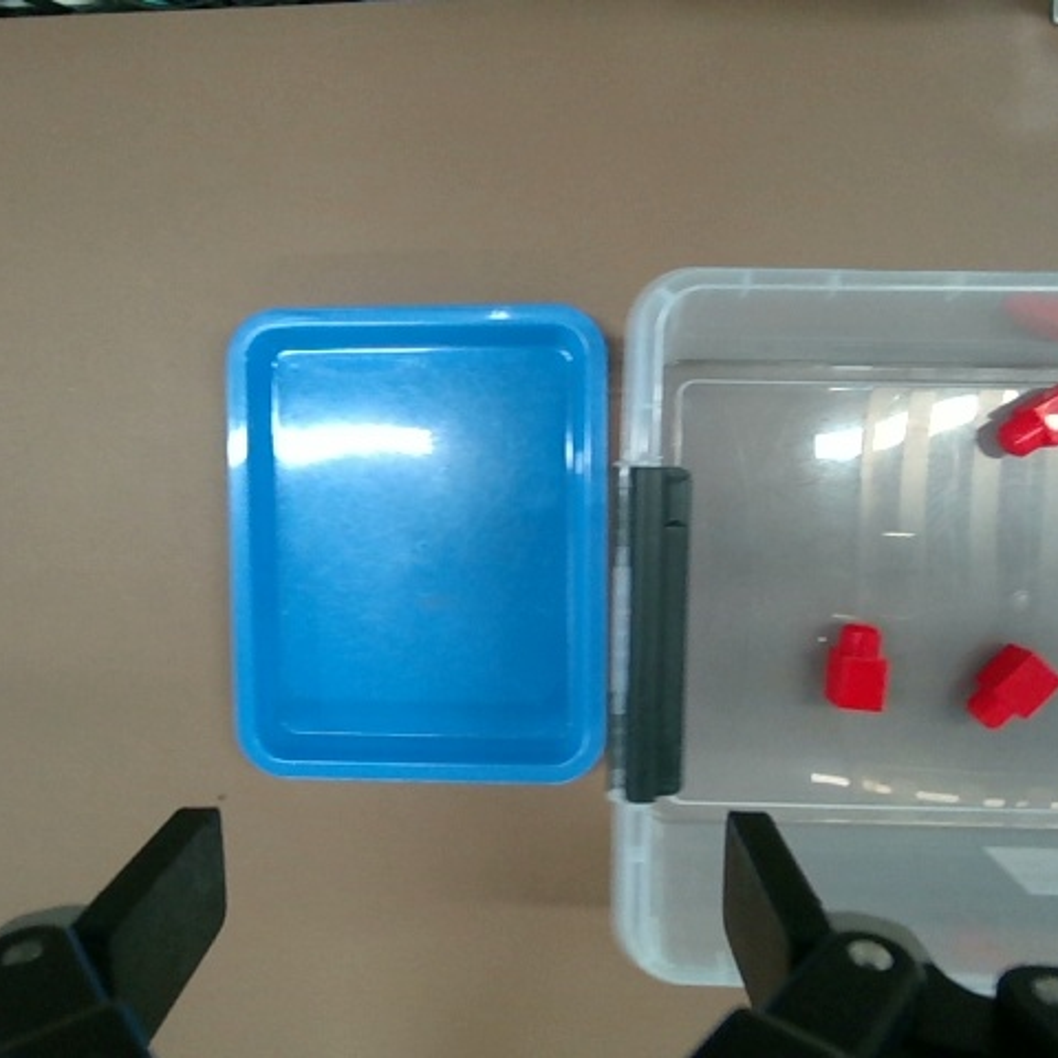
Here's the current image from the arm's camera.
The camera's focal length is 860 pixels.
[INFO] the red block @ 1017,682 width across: 58 mm
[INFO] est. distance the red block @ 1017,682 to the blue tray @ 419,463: 443 mm
